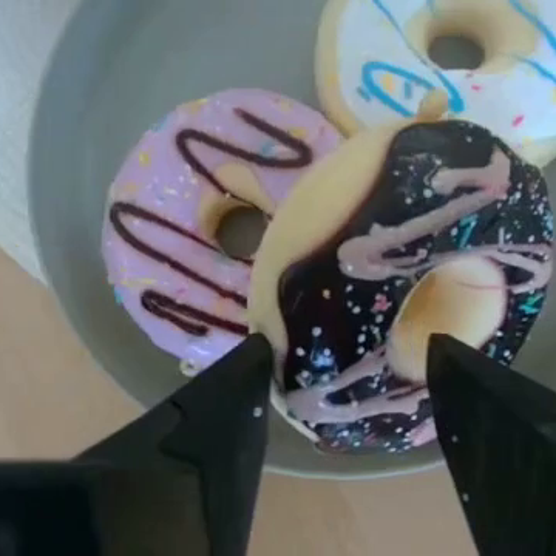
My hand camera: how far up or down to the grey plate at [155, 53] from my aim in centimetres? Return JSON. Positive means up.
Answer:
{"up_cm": 6.8}
